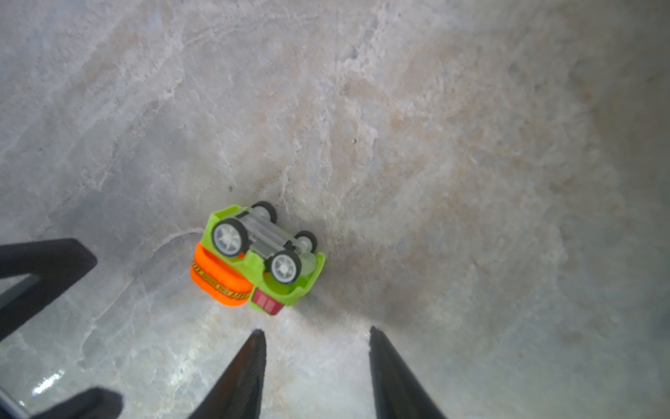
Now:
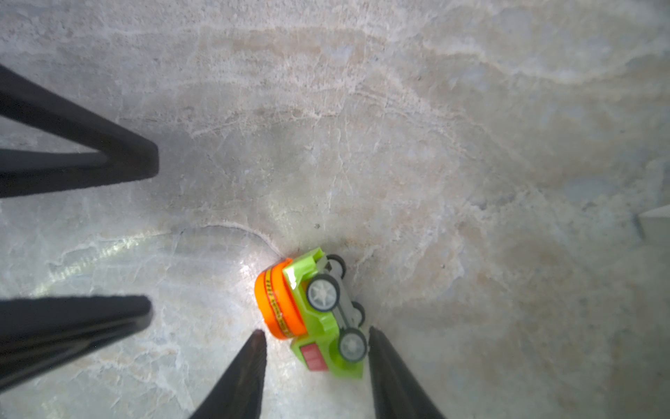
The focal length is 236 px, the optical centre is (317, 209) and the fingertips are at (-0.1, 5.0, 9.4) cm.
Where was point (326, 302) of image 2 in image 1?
[237, 244]
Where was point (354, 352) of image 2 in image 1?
[288, 272]
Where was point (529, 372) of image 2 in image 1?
[501, 181]
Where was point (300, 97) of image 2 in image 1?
[148, 89]
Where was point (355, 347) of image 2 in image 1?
[287, 267]
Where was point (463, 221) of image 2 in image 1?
[345, 84]
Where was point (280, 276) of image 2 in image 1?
[201, 250]
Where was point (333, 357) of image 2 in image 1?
[275, 289]
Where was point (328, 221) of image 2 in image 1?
[236, 177]
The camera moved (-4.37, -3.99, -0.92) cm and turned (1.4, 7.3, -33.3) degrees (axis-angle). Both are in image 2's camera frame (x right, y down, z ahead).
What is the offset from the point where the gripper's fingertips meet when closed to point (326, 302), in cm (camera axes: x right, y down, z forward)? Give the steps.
Match in image 1: (237, 244)
Lens distortion: small
With the camera's turn undone = (237, 244) rotated by (-1.4, -7.3, 33.3) degrees = (195, 190)
Parallax in x = 195 − 326 = -131 px
Pixels from centre = 195 − 317 = -122 px
Depth = (focal length × move right − pixels from centre × move ahead) ÷ parallax = (236 × (-4.37) − (-122) × (-0.92)) ÷ (-131) = (-1031.32 − 112.24) ÷ (-131) = -1143.56 ÷ (-131) = 8.7 cm
Right of the camera ≈ 0.3 cm
Down from the camera ≈ 3.2 cm
From the fingertips = (right, down, depth) − fingertips = (0.3, 3.2, 8.7) − (-0.1, 5.0, 9.4) = (0.4, -1.8, -0.7) cm
Would the fingertips close on that exact spot? no
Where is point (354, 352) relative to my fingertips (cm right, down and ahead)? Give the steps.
Match in image 1: (288, 272)
Lens distortion: small
With the camera's turn undone = (288, 272) rotated by (-1.4, -7.3, 33.3) degrees = (225, 244)
Parallax in x = 225 − 354 = -129 px
Pixels from centre = 225 − 317 = -92 px
Depth = (focal length × move right − pixels from centre × move ahead) ÷ parallax = (236 × (-4.37) − (-92) × (-0.92)) ÷ (-129) = (-1031.32 − 84.64) ÷ (-129) = -1115.96 ÷ (-129) = 8.7 cm
Right of the camera ≈ 1.3 cm
Down from the camera ≈ 5.0 cm
From the fingertips = (right, down, depth) − fingertips = (1.3, 5.0, 8.7) − (-0.1, 5.0, 9.4) = (1.4, 0.0, -0.7) cm
Would the fingertips close on that exact spot? yes
